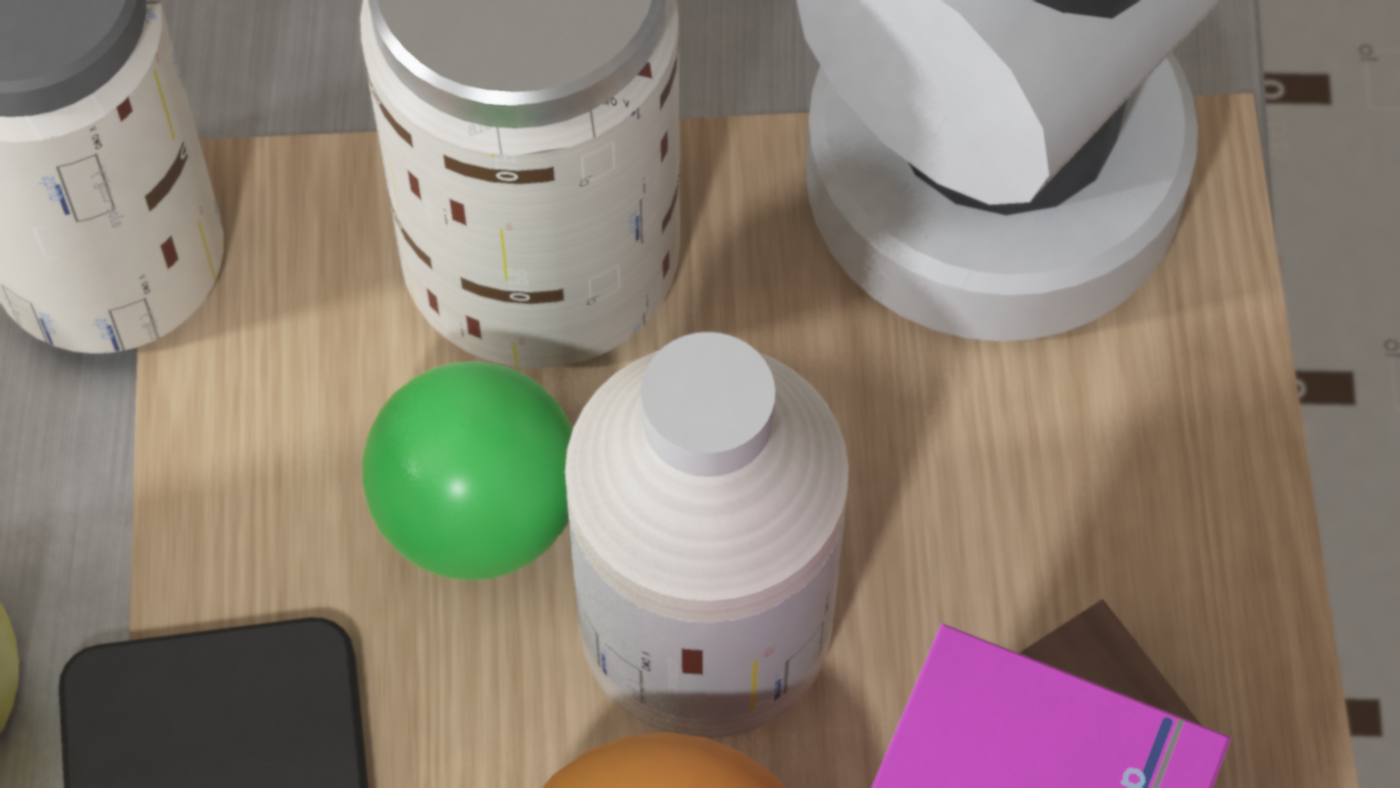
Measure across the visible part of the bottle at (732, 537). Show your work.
Real size ≈ 6.4 cm
Endpoints: (570, 522), (840, 547)
Size in pixels = √((840 - 570)² + (547 - 522)²) = 271 px
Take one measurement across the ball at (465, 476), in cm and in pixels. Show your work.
Real size ≈ 5.5 cm
Endpoints: (461, 579), (471, 362)
Size in pixels = √((471 - 461)² + (579 - 362)²) = 217 px
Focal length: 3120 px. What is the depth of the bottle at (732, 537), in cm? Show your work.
Depth = focal length × real size / size in pixels = 3120 × 6.4 / 271 = 73.7 cm
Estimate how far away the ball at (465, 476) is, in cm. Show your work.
Depth = focal length × real size / size in pixels = 3120 × 5.5 / 217 = 79.1 cm
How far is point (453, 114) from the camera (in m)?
0.738
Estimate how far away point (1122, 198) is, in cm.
83.6
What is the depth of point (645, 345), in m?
0.855
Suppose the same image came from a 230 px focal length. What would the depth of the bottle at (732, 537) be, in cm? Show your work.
Depth = focal length × real size / size in pixels = 230 × 6.4 / 271 = 5.4 cm
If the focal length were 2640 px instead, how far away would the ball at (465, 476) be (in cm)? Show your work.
Depth = focal length × real size / size in pixels = 2640 × 5.5 / 217 = 66.9 cm
